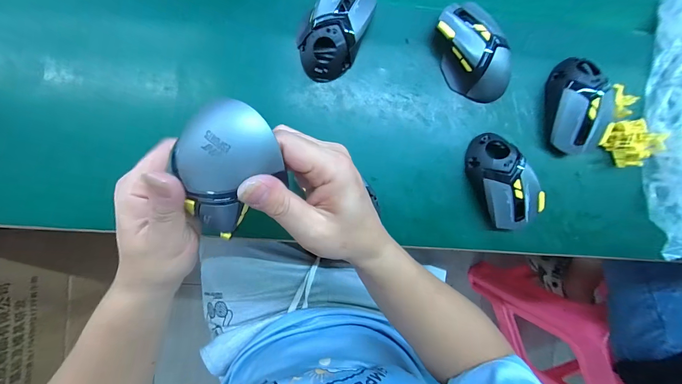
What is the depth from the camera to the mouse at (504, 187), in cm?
35.1
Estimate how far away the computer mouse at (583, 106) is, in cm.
35.6
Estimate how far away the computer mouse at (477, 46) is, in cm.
34.5
